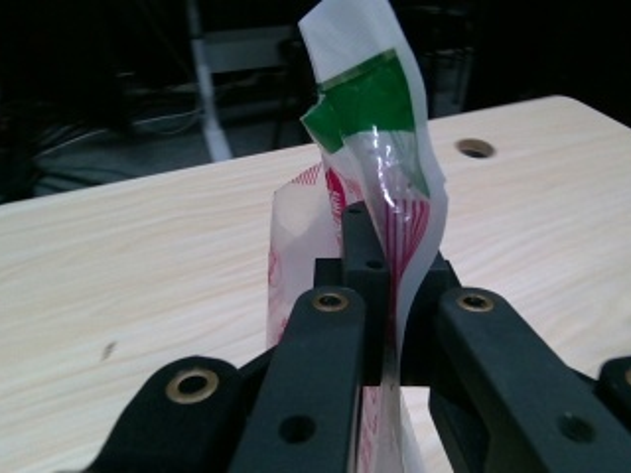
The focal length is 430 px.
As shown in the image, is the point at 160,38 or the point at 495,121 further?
the point at 160,38

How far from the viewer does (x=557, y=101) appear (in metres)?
0.639

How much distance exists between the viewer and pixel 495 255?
393 mm

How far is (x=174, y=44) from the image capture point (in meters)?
1.663

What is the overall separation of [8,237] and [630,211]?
628 millimetres

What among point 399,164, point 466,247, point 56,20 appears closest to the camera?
point 399,164

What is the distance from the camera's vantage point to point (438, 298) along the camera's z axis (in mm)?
84

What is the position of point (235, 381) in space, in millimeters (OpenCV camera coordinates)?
(-11, 20, 59)

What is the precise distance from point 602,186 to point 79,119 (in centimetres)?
170.5

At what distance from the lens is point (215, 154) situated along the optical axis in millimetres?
1641

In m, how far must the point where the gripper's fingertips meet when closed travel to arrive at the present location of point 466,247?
0.317

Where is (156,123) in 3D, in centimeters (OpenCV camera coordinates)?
(-65.3, -47.0, 182.5)

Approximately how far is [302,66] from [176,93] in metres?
0.955

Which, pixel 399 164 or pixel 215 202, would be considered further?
pixel 215 202

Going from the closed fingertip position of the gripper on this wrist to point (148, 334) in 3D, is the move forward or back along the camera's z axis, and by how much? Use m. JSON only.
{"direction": "forward", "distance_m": 0.223}

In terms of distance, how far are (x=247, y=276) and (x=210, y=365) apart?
319 millimetres

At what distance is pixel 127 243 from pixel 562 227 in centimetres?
42.9

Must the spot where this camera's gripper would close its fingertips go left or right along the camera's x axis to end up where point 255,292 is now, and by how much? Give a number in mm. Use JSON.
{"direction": "left", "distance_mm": 68}

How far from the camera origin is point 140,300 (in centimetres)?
36.0

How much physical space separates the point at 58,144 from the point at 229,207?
1.540 m

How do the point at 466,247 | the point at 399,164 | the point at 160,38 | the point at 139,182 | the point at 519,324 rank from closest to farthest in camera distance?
the point at 519,324 → the point at 399,164 → the point at 466,247 → the point at 139,182 → the point at 160,38

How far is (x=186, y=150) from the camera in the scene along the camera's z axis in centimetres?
168.7

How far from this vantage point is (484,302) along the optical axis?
0.075 m

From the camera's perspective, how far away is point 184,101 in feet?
6.372

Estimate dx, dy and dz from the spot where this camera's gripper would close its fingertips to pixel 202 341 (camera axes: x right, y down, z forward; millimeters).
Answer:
(-103, 72, 217)

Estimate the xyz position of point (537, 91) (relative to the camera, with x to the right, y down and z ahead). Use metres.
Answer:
(0.630, -0.412, 1.164)

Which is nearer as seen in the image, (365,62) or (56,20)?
(365,62)
